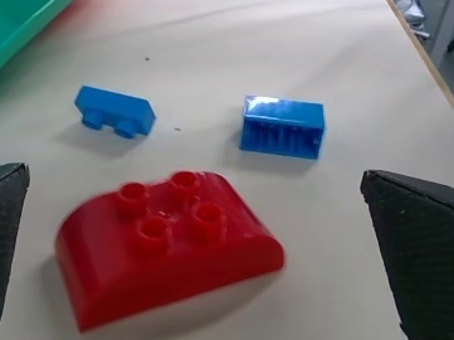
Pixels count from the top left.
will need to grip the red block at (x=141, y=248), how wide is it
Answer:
I'd put it at 3.4 centimeters.
